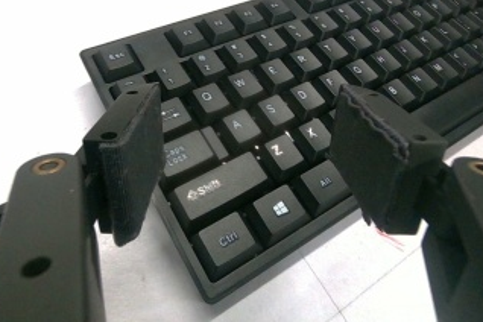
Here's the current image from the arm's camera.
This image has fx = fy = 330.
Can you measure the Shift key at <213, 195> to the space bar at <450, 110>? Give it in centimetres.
About 13 cm.
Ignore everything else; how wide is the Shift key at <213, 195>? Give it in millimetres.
Best guess: 18 mm.
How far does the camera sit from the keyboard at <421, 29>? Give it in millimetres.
Maybe 200 mm.
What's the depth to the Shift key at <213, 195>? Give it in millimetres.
The depth is 127 mm.
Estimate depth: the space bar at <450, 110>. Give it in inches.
About 7 in.
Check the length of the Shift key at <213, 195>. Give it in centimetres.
It comes to about 4 cm.
